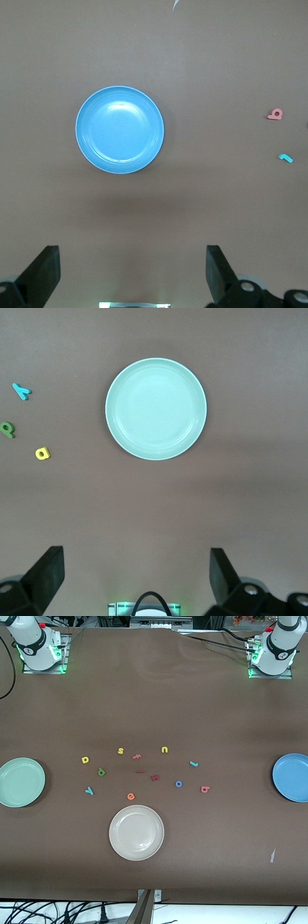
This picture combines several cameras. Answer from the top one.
Prompt: State whether the blue plate @ 121,130 appears left or right of the gripper.
Response: I'd say left.

Prompt: Am I supposed to move up or down in my camera frame to point at the blue plate @ 121,130?
Response: Go up.

Prompt: By how much should the gripper move forward to bring its tips level with the blue plate @ 121,130?
Response: I'd say 41.9 cm.

